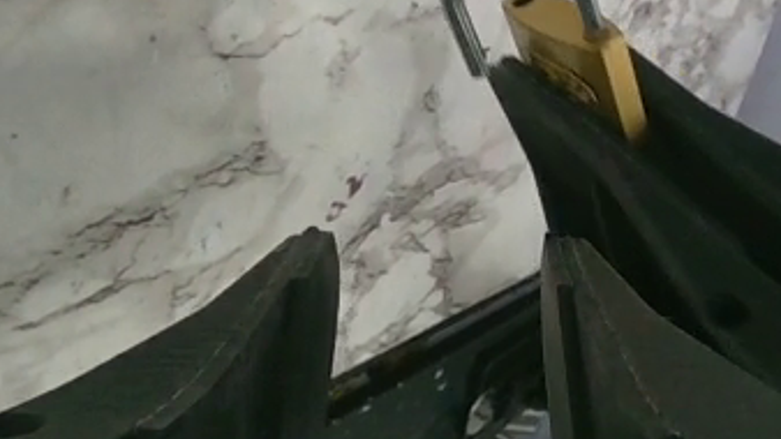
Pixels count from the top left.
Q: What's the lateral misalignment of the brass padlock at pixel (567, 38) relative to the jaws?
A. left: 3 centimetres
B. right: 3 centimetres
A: B. right: 3 centimetres
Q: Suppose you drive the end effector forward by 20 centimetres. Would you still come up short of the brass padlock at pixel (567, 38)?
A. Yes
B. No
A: B. No
